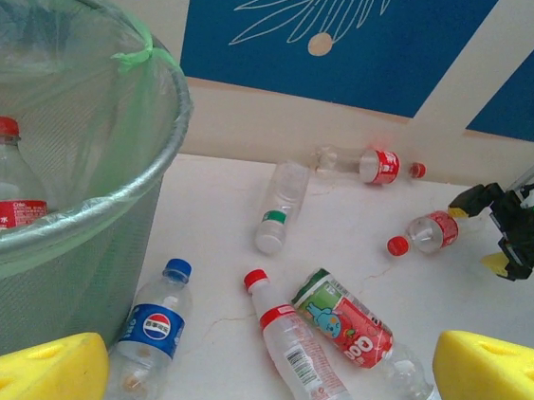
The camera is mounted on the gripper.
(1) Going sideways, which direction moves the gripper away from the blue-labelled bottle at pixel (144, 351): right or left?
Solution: Right.
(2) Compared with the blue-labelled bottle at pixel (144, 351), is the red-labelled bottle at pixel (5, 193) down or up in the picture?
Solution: Up.
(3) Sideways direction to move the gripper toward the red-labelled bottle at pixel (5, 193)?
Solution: Left.
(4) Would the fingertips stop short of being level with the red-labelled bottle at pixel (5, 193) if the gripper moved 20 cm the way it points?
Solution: Yes.
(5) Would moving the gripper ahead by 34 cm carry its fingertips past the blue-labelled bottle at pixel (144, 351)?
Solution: Yes.
